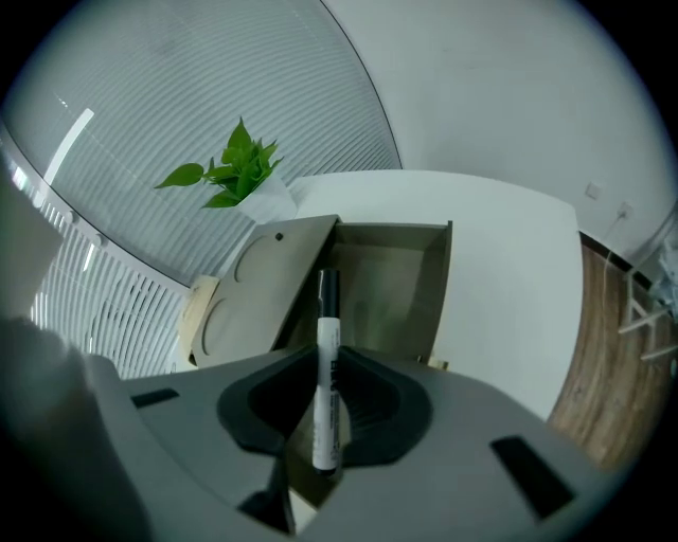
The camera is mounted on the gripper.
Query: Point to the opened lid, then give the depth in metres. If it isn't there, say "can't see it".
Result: 264,286, 0.162 m
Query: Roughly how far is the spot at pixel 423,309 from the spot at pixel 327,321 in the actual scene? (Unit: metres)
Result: 0.078
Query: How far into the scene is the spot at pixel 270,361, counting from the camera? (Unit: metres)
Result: 0.074
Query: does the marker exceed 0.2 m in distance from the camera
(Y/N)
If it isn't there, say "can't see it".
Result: N
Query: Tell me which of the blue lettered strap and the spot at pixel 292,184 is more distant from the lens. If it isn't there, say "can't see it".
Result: can't see it
